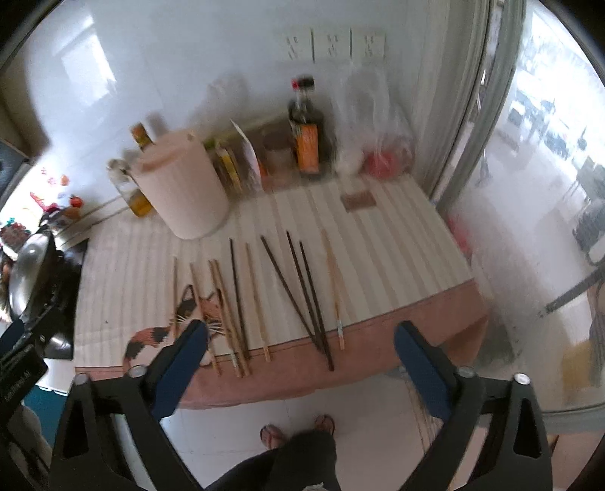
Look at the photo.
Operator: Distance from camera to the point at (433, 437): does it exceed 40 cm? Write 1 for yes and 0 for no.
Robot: 1
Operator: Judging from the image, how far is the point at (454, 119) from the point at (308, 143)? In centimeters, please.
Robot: Looks like 35.5 cm.
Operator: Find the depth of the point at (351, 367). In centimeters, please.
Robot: The camera is 33.9 cm from the point at (351, 367).
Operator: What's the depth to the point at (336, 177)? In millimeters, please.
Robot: The camera is 535 mm from the point at (336, 177).
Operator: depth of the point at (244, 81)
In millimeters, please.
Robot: Looks like 397 mm.
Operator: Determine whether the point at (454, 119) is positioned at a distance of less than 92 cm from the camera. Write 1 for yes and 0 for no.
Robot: 1
